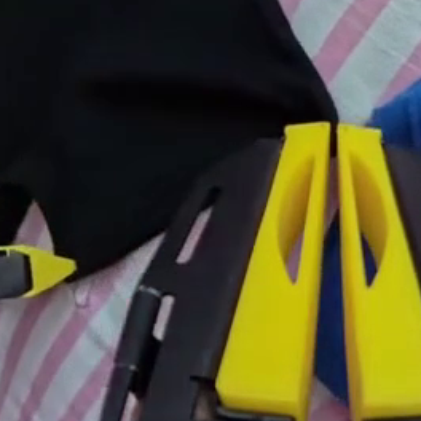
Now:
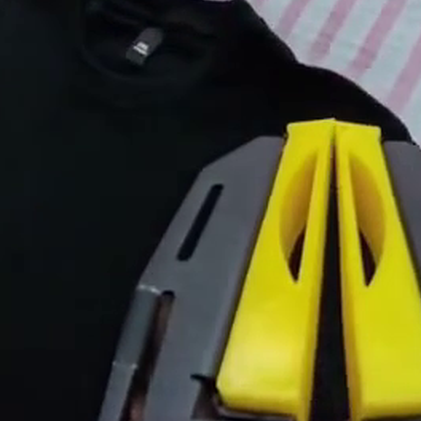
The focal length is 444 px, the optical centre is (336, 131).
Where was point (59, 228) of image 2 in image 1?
out of view
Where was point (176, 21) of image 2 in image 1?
out of view
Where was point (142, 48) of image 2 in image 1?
out of view
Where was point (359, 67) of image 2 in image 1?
out of view
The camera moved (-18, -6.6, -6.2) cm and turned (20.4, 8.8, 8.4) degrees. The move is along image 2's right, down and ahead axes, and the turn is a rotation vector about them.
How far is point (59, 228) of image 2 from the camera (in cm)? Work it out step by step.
In image 1: out of view, so can't triangulate
Depth ≈ 34.0 cm
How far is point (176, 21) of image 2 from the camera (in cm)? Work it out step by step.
In image 1: out of view, so can't triangulate
Depth ≈ 39.0 cm
